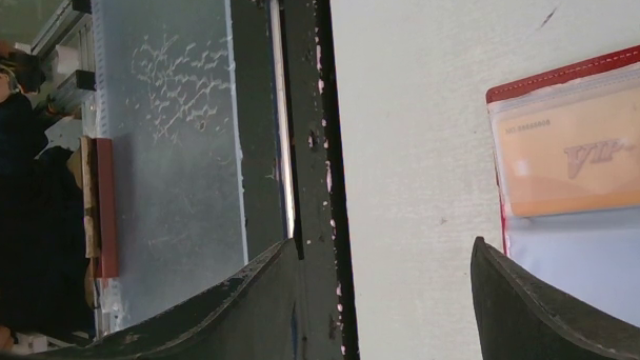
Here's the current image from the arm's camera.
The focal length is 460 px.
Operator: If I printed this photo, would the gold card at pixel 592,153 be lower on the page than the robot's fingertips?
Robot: no
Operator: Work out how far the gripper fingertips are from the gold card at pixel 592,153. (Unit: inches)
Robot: 5.3
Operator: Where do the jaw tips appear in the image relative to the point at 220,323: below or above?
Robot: above
